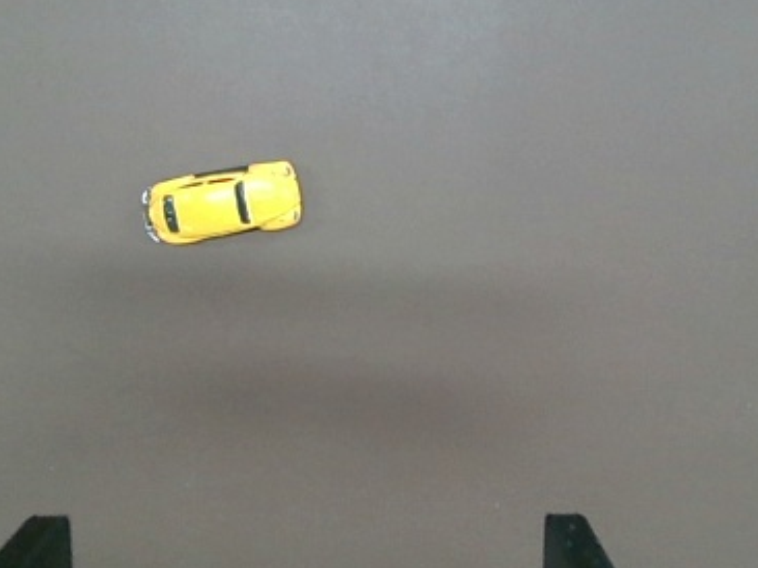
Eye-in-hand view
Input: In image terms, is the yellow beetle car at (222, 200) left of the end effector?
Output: yes
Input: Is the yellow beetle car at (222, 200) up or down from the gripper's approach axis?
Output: Up.
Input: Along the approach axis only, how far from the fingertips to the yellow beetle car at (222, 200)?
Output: 14.9 in forward.
